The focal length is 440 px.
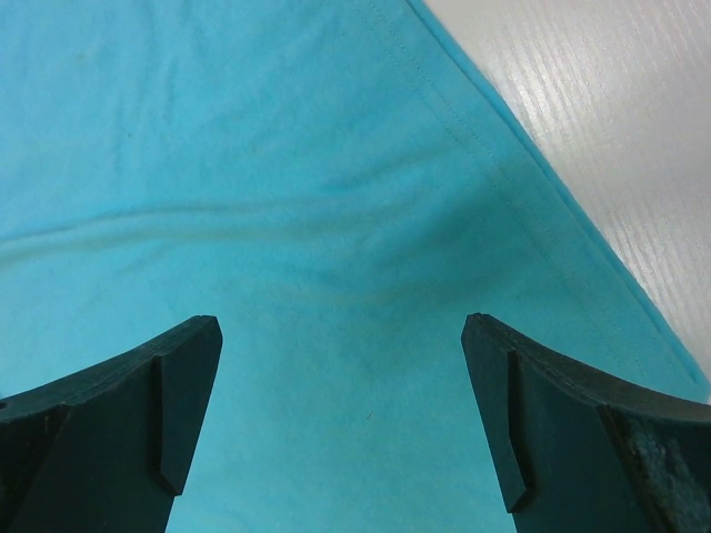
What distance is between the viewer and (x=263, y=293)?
22.0cm

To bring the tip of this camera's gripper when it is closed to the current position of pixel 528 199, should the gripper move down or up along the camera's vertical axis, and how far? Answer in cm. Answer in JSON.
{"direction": "up", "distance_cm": 4.8}

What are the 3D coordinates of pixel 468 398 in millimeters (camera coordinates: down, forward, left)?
(59, 200, -50)

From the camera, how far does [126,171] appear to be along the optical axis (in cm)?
23.1

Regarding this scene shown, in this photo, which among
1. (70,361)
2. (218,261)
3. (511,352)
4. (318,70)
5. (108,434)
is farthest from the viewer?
(70,361)

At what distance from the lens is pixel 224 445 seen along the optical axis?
0.807 feet

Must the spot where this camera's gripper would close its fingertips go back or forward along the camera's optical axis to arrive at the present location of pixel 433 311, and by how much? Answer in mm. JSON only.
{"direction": "forward", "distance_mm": 47}

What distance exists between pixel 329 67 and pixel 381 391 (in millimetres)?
151

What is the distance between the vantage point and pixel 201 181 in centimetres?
21.9

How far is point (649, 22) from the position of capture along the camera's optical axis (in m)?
0.153

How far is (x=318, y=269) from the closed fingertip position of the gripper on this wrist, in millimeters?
64

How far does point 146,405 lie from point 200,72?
0.556ft

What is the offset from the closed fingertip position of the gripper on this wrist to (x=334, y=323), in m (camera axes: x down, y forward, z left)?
(0.007, 0.063, 0.005)

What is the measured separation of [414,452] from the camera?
0.213m

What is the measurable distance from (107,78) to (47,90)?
42 millimetres

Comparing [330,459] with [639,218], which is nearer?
[639,218]

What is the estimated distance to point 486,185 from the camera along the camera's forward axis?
0.590 feet

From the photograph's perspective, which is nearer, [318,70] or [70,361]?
[318,70]

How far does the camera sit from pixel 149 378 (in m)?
0.099

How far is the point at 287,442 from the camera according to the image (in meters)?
0.233

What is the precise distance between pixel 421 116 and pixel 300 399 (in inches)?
5.89

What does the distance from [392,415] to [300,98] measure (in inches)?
6.12

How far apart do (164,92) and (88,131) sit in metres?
0.055

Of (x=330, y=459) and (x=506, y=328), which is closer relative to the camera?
(x=506, y=328)

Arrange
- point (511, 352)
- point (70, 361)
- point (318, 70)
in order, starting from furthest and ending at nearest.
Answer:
point (70, 361)
point (318, 70)
point (511, 352)

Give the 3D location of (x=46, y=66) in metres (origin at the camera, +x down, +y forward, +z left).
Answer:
(-0.110, 0.233, 0.169)

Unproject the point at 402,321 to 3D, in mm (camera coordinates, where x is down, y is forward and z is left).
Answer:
(24, 202, -20)
